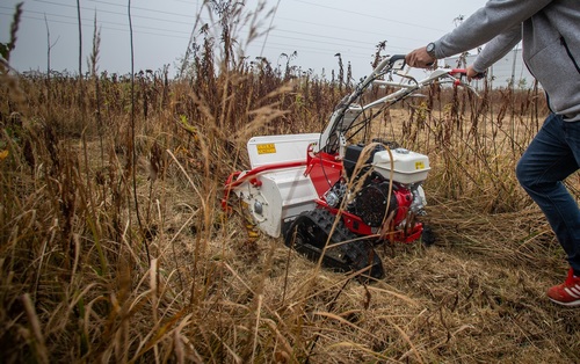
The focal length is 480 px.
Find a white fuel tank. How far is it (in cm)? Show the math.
Location: (401, 165)
Opposite edges: (372, 160), (429, 169)
Size in pixels = √((429 − 372)² + (169 − 160)²) = 58 px
Physical size ≈ 27.4 cm
Distance = focal length × physical size / size in pixels = 480 × 27.4 / 58 = 226.8 cm
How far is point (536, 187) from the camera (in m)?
2.131
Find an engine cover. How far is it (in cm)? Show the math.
Location: (375, 203)
Opposite edges: (362, 219), (389, 183)
Size in pixels = √((389 − 362)² + (219 − 183)²) = 45 px
Physical size ≈ 21.9 cm
Distance = focal length × physical size / size in pixels = 480 × 21.9 / 45 = 233.6 cm
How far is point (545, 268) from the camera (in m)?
2.468
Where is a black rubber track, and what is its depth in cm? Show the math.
Location: (334, 256)
Opposite edges: (291, 223), (383, 270)
Size in pixels = √((383 − 291)² + (270 − 223)²) = 103 px
Physical size ≈ 51.6 cm
Distance = focal length × physical size / size in pixels = 480 × 51.6 / 103 = 240.5 cm
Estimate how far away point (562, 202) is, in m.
2.097
